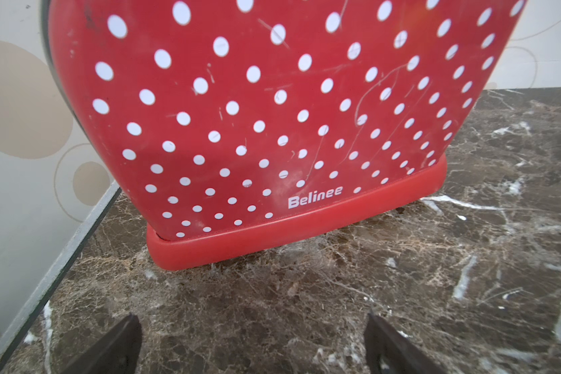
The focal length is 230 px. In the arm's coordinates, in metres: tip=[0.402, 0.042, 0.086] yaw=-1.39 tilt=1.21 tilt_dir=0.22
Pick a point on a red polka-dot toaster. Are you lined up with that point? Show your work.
Red polka-dot toaster: pixel (272, 120)
Going straight down, the gripper lands at: (266, 362)
Offset right in the image ~ 0.016 m
Offset up in the image ~ 0.080 m
Image right, in the arm's axes = (cos(yaw), sin(yaw)) = (cos(-1.39), sin(-1.39)) = (0.180, -0.984)
Image up, in the arm's axes = (-sin(yaw), cos(yaw)) = (0.984, 0.180)
Move = offset right * image right + offset up * image up = 0.016 * (0.180, -0.984) + 0.080 * (0.984, 0.180) = (0.082, -0.001) m
Goal = tip + move = (0.402, 0.042) + (0.082, -0.001) = (0.484, 0.041) m
Length of the move = sqrt(0.082**2 + (-0.001)**2) = 0.082 m
Lined up (within 0.02 m)? 0.082 >= 0.02, so no
